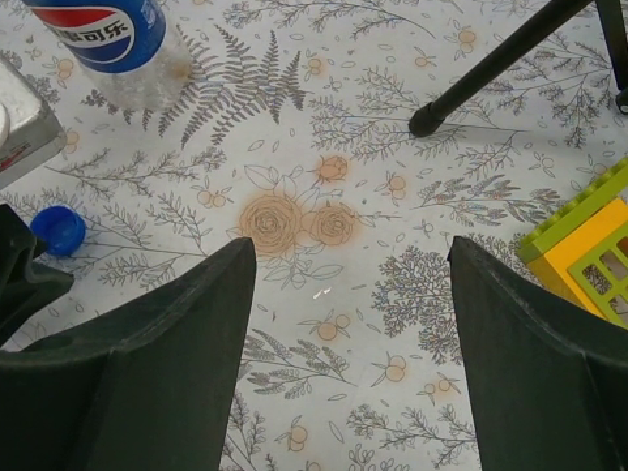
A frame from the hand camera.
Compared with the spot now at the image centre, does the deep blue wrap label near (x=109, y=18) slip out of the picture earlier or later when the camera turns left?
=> later
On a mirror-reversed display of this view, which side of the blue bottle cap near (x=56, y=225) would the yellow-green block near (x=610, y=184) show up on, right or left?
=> left
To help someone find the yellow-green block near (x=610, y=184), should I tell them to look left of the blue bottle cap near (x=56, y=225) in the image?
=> no
